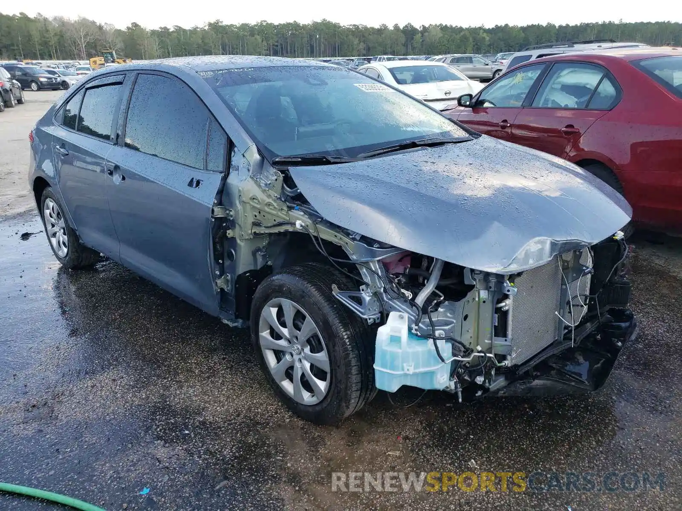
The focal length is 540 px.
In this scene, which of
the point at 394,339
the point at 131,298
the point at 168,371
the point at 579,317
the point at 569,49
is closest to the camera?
the point at 394,339

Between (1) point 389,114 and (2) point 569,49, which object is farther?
(2) point 569,49

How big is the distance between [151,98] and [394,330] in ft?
7.80

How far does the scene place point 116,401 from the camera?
3059 mm

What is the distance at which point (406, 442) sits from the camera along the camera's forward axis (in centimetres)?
262

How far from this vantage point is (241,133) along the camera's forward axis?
2.95m

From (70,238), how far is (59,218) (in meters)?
0.26

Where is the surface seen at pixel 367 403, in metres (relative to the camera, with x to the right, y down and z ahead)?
(0.14, 0.78, 2.85)

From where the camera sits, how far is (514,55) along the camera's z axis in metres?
13.2

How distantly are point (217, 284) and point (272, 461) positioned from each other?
1044mm

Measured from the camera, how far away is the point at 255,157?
2.85m

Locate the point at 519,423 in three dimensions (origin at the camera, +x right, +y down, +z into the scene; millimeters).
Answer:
(892, 843, 2715)

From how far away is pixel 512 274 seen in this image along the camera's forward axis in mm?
2307

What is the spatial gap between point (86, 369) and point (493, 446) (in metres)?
2.47

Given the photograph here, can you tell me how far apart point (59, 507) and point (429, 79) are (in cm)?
1064

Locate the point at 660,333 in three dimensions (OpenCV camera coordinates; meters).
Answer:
(2.07, 0.51, 3.52)

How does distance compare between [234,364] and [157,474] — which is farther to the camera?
[234,364]

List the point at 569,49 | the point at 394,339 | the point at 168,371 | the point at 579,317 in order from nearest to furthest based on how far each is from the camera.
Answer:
1. the point at 394,339
2. the point at 579,317
3. the point at 168,371
4. the point at 569,49

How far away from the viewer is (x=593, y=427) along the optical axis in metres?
2.67

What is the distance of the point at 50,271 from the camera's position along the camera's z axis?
5141 millimetres

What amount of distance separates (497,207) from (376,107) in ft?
4.91

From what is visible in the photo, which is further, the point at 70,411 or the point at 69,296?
the point at 69,296

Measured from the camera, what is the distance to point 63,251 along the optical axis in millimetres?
4988
